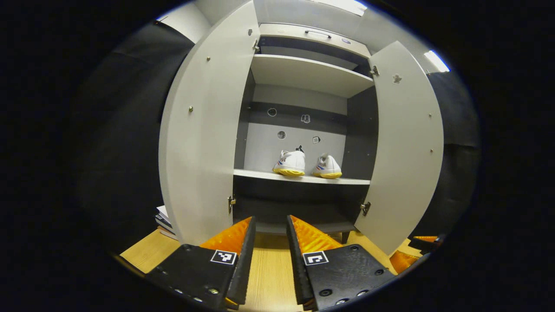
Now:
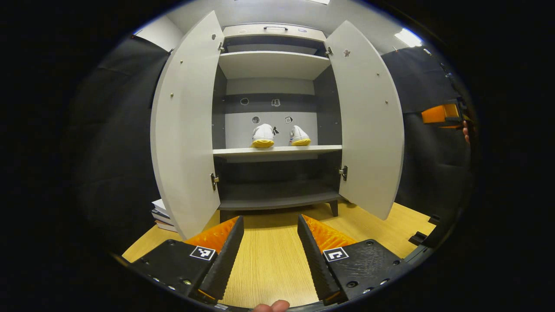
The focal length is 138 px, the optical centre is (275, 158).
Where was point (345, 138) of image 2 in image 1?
[375, 174]
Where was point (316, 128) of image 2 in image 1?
[343, 152]
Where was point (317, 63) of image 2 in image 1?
[357, 81]
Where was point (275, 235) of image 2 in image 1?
[284, 258]
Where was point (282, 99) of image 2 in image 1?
[312, 115]
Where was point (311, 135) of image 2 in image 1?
[336, 158]
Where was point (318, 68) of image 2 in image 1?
[357, 87]
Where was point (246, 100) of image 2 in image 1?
[274, 111]
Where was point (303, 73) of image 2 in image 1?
[339, 89]
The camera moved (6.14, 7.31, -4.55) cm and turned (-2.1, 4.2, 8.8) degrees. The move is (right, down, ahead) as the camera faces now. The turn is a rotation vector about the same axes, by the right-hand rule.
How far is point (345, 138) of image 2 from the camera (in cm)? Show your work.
Same point in image 1: (375, 174)
Lens distortion: too large to triangulate
Depth by eye: about 44.4 cm
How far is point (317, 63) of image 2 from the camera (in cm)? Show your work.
Same point in image 1: (357, 81)
Lens distortion: too large to triangulate
Depth by eye: about 47.3 cm
